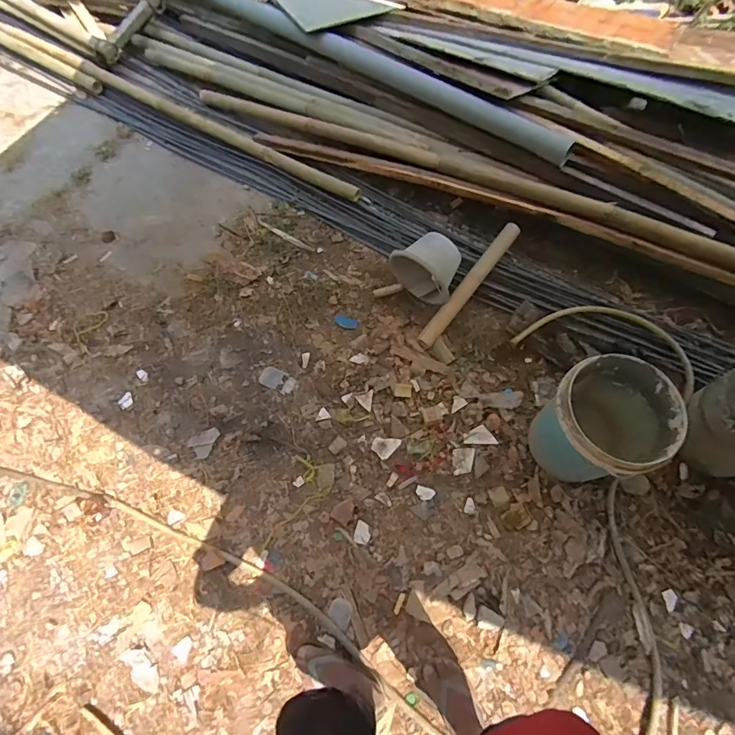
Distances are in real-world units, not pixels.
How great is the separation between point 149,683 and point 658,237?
7.302ft

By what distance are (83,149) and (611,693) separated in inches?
120.03

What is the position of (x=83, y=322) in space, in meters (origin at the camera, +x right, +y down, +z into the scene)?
(-1.113, -0.176, 1.768)

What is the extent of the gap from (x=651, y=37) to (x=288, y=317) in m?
1.970

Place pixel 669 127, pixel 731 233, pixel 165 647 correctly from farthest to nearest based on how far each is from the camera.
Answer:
1. pixel 669 127
2. pixel 731 233
3. pixel 165 647

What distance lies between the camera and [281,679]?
126.3 cm

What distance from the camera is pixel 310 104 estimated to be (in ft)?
7.197

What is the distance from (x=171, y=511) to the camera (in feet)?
4.821

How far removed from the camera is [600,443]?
1.384 meters

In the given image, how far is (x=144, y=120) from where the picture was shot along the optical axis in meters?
2.331

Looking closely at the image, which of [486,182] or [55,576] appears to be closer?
[55,576]

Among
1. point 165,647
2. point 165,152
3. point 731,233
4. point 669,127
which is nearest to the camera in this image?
point 165,647

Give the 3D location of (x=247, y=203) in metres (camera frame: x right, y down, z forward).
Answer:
(-0.531, -0.728, 2.001)

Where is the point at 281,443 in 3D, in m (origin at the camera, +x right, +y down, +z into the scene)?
(-0.298, 0.263, 1.561)

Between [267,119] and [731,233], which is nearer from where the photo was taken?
[731,233]

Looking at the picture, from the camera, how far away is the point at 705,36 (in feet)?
6.218

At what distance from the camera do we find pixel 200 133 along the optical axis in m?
2.240

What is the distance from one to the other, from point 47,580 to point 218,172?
1736 millimetres

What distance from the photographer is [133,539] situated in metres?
1.436

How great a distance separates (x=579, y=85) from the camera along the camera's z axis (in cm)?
195.8

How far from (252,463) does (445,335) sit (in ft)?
2.780

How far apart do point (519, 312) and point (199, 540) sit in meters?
1.357

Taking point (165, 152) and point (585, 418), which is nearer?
point (585, 418)
